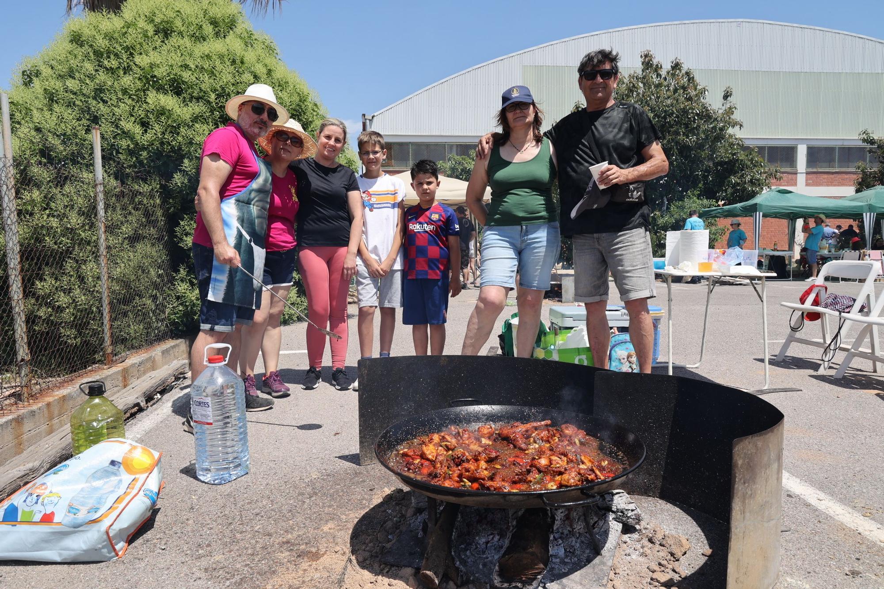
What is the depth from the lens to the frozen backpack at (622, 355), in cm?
475.4
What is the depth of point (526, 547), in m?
2.305
